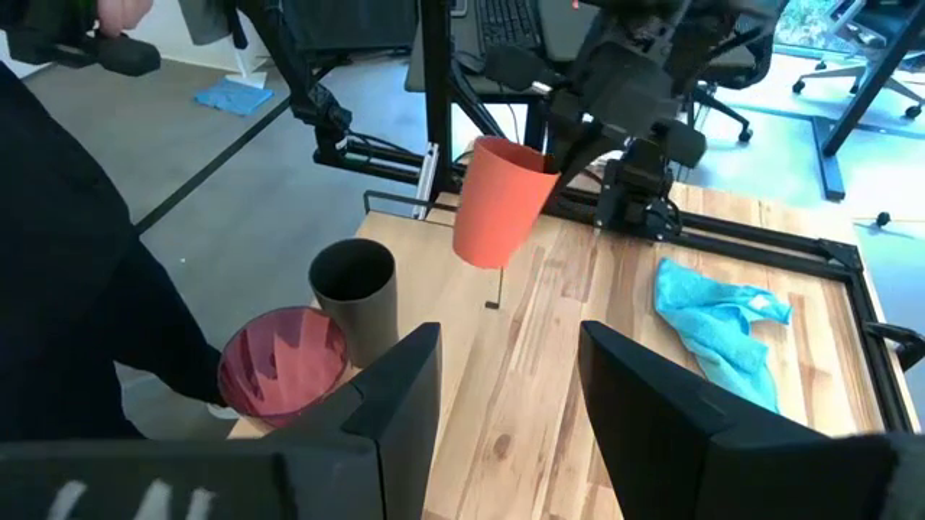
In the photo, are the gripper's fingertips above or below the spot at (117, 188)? below
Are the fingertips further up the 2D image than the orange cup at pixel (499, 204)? no
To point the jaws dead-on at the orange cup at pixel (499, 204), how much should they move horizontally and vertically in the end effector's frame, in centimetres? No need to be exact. right: 1 cm / down: 4 cm
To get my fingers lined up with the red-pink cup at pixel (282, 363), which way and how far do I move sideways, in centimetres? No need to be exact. left: 15 cm
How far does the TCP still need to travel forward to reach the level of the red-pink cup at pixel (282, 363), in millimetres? ~202 mm
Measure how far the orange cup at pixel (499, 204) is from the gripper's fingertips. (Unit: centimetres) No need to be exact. ~29 cm
